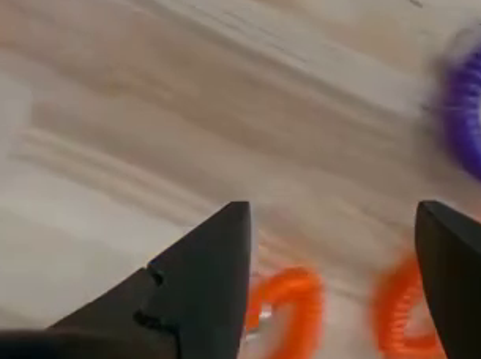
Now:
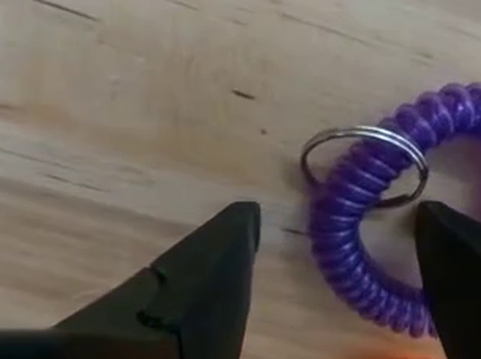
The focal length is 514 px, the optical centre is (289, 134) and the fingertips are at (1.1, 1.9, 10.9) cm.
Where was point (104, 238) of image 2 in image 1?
[299, 100]
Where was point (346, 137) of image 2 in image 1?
[474, 38]
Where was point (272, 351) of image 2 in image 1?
[390, 210]
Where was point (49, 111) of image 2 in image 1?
out of view
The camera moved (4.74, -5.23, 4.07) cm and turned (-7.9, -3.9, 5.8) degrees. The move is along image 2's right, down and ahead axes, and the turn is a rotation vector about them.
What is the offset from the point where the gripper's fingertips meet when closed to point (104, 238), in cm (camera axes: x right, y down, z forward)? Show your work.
In image 1: (299, 100)
Lens distortion: small
Without the rotation = (299, 100) rotated by (7.9, 3.9, -5.8) degrees = (327, 25)
Shift in x = 327 - 104 = 223 px
Pixels from centre = 327 - 289 = 38 px
Depth = (focal length * move right - pixels from centre * move ahead) / shift = (514 * 4.74 - 38 * 4.07) / 223 = (2436.36 - 154.66) / 223 = 2281.7 / 223 = 10.2 cm
Right of the camera = (x - centre x) * depth / focal length = (104 - 289) * 10.2 / 514 = -3.7 cm
Down from the camera = (y - centre y) * depth / focal length = (238 - 134) * 10.2 / 514 = 2.1 cm
Offset = (right, down, depth) - fingertips = (-3.7, 2.1, 10.2) - (1.1, 1.9, 10.9) = (-4.8, 0.2, -0.7) cm
Between the fingers? maybe
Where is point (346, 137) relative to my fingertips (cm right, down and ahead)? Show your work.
In image 1: (474, 38)
Lens distortion: small
Without the rotation = (474, 38) rotated by (7.9, 3.9, -5.8) degrees = (508, -63)
Shift in y = -63 - 137 = -200 px
Pixels from centre = -63 - 134 = -197 px
Depth = (focal length * move down - pixels from centre * move ahead) / shift = (514 * (-5.23) - (-197) * 4.07) / (-200) = (-2688.22 - (-801.79)) / (-200) = -1886.43 / (-200) = 9.4 cm
Right of the camera = (x - centre x) * depth / focal length = (346 - 289) * 9.4 / 514 = 1.0 cm
Down from the camera = (y - centre y) * depth / focal length = (137 - 134) * 9.4 / 514 = 0.1 cm
Offset = (right, down, depth) - fingertips = (1.0, 0.1, 9.4) - (1.1, 1.9, 10.9) = (-0.1, -1.8, -1.5) cm
Between the fingers? no
